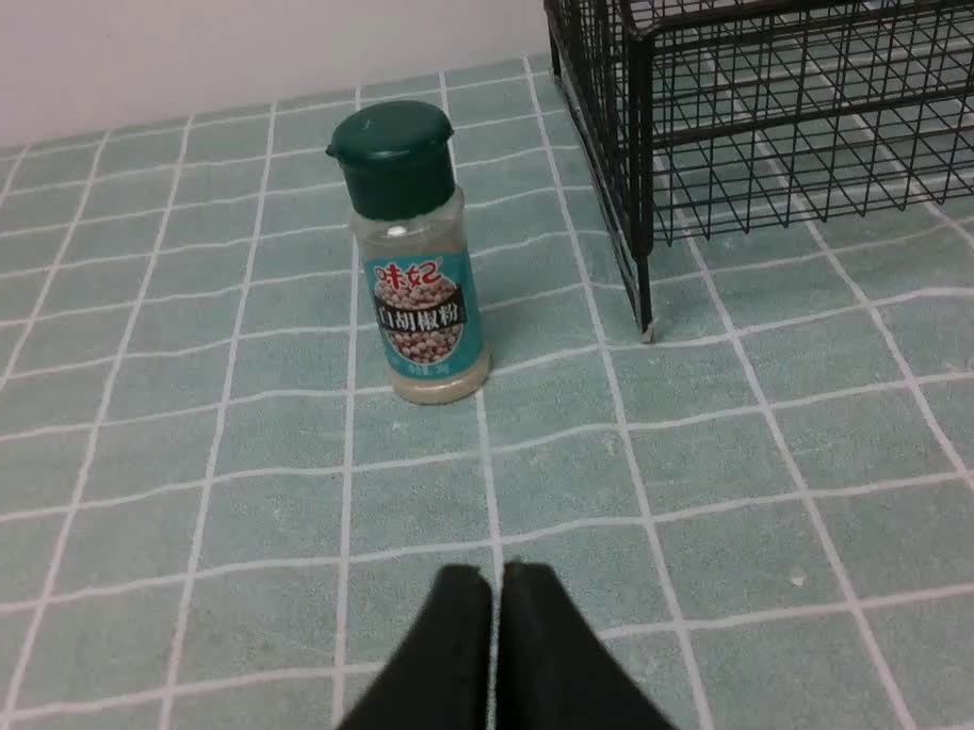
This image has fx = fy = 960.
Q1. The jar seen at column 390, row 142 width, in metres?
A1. Looks like 0.034 m.

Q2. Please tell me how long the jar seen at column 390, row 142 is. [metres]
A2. 0.105 m end to end.

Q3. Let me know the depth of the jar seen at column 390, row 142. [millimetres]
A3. 281 mm, roughly.

